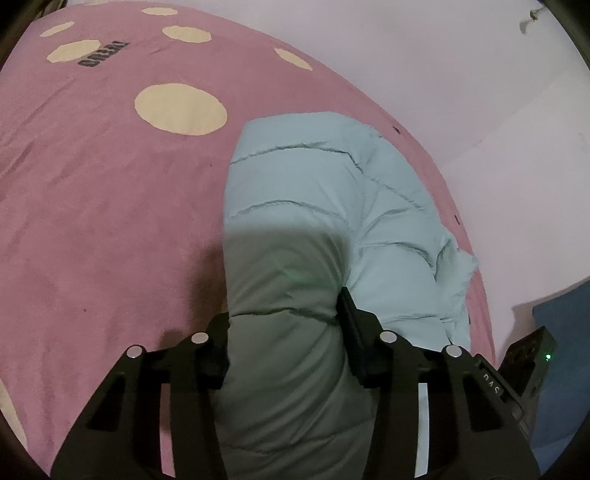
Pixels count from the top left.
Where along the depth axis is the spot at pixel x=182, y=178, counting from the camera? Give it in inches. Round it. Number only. 6
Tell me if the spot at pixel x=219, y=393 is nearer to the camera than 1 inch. No
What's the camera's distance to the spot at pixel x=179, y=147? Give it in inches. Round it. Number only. 6
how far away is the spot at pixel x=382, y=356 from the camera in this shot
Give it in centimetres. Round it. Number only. 7
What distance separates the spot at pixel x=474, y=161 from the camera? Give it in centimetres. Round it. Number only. 76
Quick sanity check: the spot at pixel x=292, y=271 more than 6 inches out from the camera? No
